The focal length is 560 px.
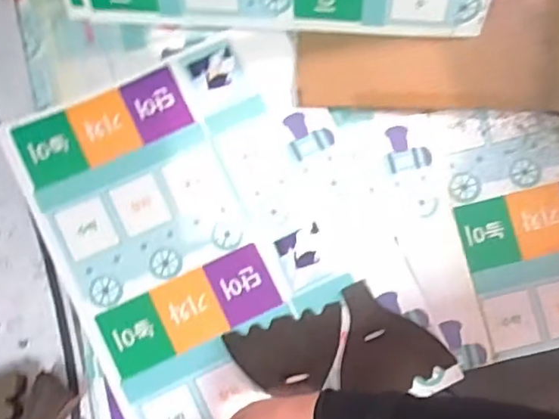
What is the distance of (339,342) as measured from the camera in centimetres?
67.1

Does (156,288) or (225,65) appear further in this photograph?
(225,65)

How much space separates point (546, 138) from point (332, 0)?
0.328 metres

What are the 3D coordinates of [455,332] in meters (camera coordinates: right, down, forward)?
(0.220, 0.154, 0.671)

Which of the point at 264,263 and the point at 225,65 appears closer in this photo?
the point at 264,263

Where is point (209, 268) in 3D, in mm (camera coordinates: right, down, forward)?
(-86, 76, 701)

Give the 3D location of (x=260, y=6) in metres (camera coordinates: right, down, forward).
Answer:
(-0.021, -0.252, 0.759)

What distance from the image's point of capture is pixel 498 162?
28.63 inches

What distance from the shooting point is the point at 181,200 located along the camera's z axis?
72.5cm

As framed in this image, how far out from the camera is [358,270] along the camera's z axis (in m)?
0.692

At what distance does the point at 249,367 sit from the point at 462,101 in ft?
1.462

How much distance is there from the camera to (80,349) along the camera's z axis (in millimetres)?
683

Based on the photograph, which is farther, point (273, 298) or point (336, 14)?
point (336, 14)

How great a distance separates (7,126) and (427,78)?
54.4 centimetres

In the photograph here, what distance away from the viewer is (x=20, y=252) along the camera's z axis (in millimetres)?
720

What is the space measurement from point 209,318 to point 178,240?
0.348ft

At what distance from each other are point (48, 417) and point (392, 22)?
2.125ft

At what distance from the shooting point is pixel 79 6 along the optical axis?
78.8 cm

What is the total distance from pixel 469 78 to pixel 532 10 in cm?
11.7

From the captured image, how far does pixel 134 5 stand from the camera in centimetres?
78.1

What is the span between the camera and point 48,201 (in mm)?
726
